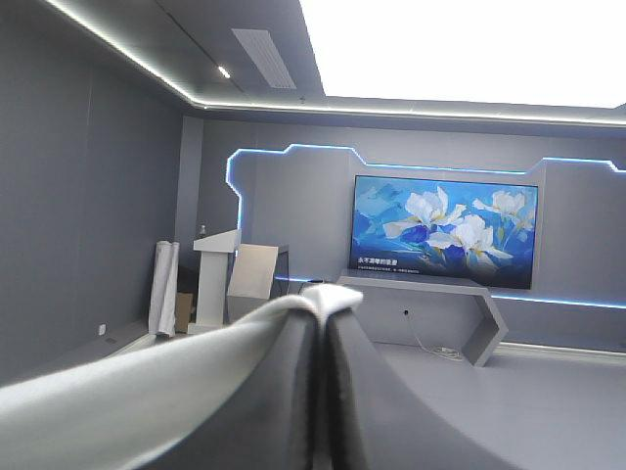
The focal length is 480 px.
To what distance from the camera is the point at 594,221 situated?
192.9cm

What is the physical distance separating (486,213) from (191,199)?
3.920 ft

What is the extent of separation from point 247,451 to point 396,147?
1.926 m

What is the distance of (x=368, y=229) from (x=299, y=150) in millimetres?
433

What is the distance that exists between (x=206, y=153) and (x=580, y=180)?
1493 mm

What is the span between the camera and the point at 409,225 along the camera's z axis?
197.1cm

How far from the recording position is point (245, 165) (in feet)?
6.610

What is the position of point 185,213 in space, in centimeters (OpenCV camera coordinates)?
(-51.7, 0.7, 197.6)

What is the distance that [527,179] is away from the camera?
1919 mm

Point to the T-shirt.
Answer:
(147, 376)

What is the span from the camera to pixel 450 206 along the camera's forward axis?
1.945 m

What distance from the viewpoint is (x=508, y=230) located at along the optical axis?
6.409 ft

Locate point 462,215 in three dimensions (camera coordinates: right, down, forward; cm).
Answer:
(60.4, 1.5, 195.0)

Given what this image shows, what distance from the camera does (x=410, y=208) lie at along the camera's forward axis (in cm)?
195.8

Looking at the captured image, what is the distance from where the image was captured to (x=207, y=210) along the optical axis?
201.5 centimetres
